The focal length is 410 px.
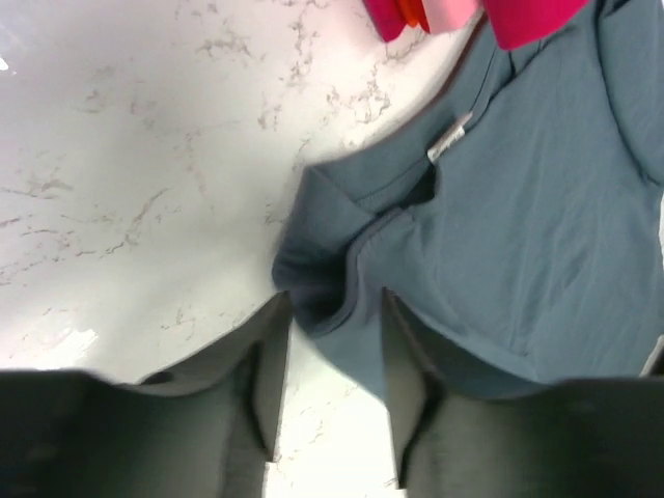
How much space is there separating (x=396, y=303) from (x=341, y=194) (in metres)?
0.07

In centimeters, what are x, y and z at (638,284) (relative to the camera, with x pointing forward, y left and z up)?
(50.0, -37.4, -4.2)

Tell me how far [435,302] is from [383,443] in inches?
4.24

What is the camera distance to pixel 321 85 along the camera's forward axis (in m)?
0.17

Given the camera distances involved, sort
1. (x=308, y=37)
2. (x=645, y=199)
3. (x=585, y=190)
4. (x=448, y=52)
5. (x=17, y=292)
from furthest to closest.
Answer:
(x=645, y=199) > (x=585, y=190) > (x=448, y=52) > (x=308, y=37) > (x=17, y=292)

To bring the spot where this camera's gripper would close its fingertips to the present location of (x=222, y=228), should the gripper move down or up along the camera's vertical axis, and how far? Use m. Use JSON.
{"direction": "up", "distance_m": 0.027}

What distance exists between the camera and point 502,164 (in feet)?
0.85

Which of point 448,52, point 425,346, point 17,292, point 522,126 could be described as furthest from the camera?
point 522,126

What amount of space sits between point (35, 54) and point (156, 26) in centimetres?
3.5

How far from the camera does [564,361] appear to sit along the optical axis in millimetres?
416

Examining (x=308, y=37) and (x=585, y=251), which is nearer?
(x=308, y=37)

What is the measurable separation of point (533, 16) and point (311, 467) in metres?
0.23

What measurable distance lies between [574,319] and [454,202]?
0.818 feet

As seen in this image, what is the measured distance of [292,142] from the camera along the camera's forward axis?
0.17 m

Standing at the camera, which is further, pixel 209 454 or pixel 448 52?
pixel 448 52

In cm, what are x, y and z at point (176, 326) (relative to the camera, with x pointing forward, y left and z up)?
(15.9, 6.3, -3.0)

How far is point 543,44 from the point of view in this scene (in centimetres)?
25.1

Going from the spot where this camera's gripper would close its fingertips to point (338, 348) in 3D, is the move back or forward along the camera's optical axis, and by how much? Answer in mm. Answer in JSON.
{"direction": "forward", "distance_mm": 44}

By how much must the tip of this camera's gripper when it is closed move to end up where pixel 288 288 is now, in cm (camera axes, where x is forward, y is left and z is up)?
(3.0, 2.0, 0.2)

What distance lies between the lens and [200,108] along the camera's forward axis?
0.14m

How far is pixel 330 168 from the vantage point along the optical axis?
18.0 centimetres

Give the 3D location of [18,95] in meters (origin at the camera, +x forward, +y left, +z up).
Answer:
(0.113, 0.090, 0.044)

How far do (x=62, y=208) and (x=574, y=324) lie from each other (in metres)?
0.43

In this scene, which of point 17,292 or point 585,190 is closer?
point 17,292

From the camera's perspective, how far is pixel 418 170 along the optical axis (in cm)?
21.2

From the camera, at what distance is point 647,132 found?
1.248 feet

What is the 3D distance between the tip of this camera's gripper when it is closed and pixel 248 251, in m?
0.04
